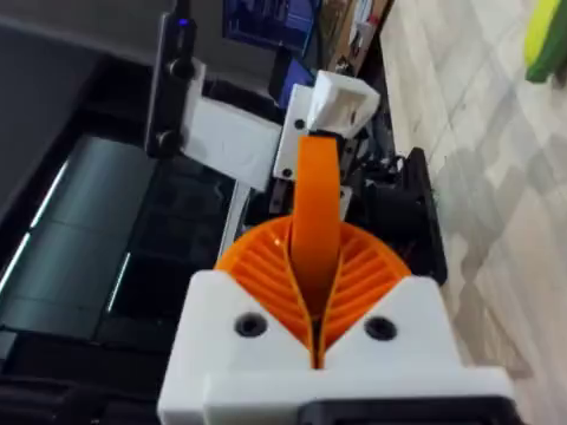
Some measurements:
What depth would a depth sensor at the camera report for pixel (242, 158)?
It's 0.37 m away.
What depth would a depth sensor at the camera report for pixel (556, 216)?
It's 0.29 m away.
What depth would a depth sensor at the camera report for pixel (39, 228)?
It's 3.32 m away.
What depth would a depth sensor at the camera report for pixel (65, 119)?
It's 2.91 m away.
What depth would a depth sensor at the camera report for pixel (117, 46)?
It's 3.35 m away.
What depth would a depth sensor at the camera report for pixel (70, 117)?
It's 2.92 m away.
